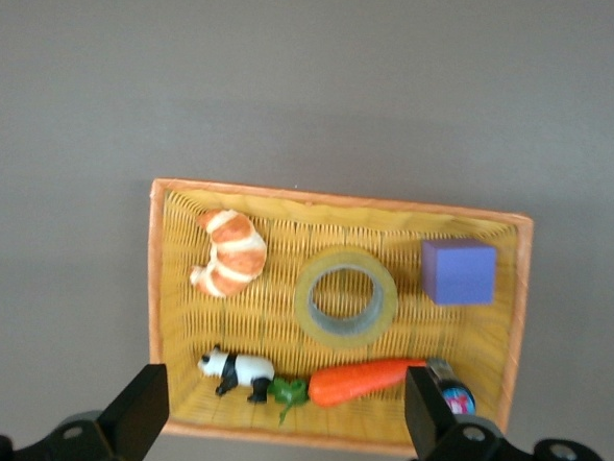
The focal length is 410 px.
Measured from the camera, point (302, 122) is 0.46m away.
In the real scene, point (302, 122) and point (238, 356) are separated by 0.28m, point to point.
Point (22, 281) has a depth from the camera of 0.49m.
